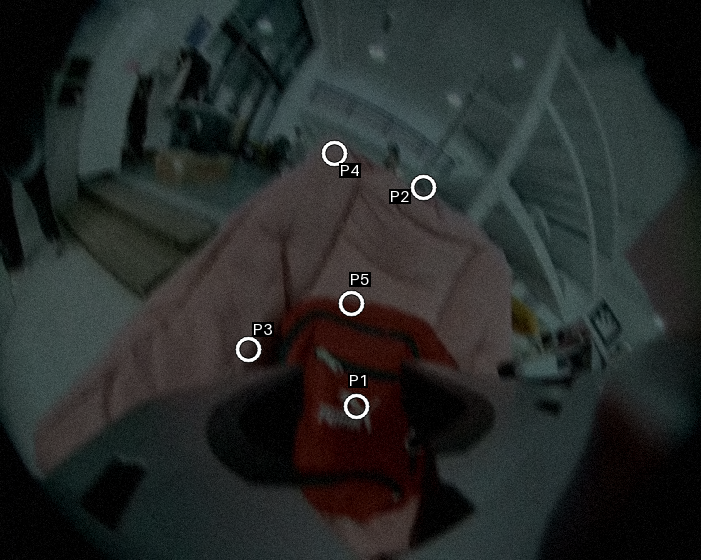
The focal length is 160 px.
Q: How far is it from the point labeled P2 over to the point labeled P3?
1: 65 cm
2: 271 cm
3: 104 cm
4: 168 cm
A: 3
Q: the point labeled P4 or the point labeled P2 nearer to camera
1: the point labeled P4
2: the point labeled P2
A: 1
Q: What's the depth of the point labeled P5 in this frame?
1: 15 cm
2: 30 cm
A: 2
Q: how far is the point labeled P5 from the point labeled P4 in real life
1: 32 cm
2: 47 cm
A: 1
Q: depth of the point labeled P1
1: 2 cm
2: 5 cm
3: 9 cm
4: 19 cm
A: 4
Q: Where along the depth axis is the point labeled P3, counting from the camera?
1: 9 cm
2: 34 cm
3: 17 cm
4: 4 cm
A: 3
